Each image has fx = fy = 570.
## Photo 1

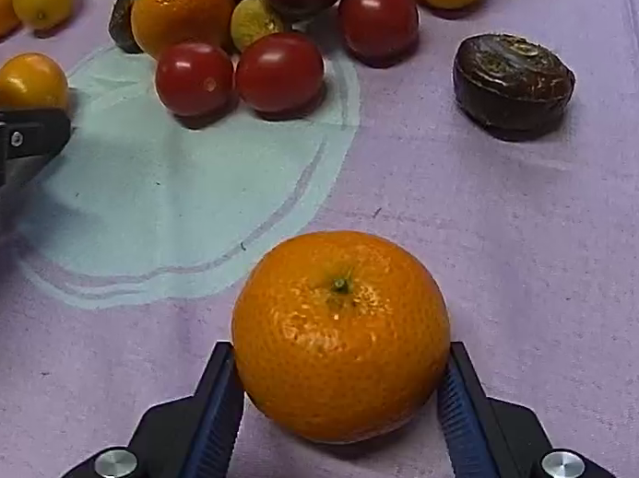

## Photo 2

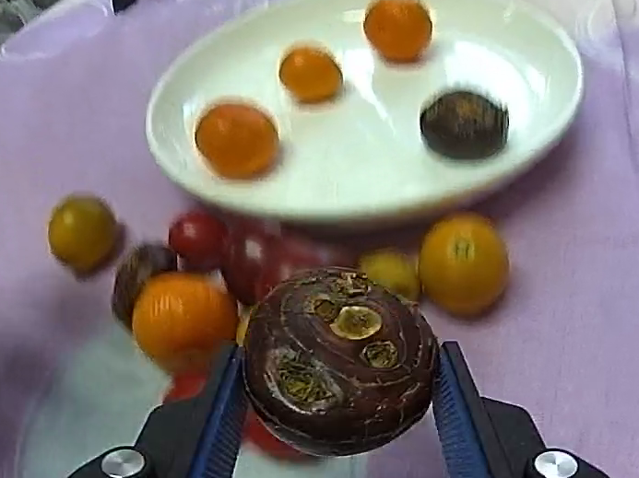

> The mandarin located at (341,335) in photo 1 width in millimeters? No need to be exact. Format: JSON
{"answer_mm": 41}
